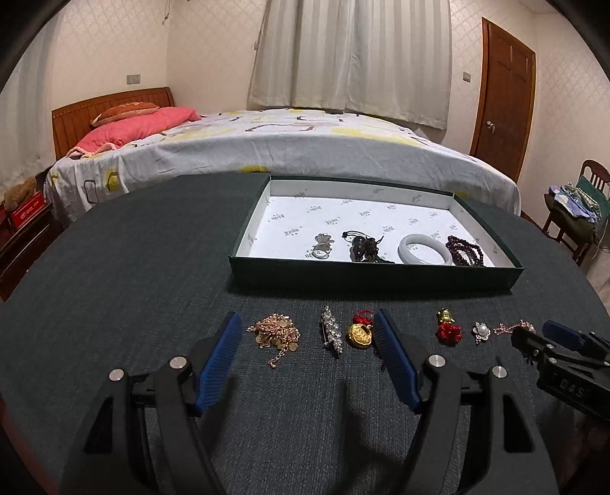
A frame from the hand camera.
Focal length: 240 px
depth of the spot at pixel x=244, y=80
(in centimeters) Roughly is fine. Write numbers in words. One hundred forty-nine centimetres
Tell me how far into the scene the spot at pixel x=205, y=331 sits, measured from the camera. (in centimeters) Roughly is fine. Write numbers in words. Seventeen centimetres
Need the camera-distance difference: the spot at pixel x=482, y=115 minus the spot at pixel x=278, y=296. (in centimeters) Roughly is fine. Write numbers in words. One hundred eighteen centimetres
